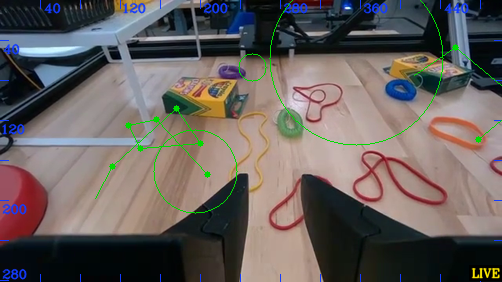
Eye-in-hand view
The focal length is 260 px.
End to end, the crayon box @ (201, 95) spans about 4.6 inches.
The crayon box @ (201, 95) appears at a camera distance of 14.3 inches.
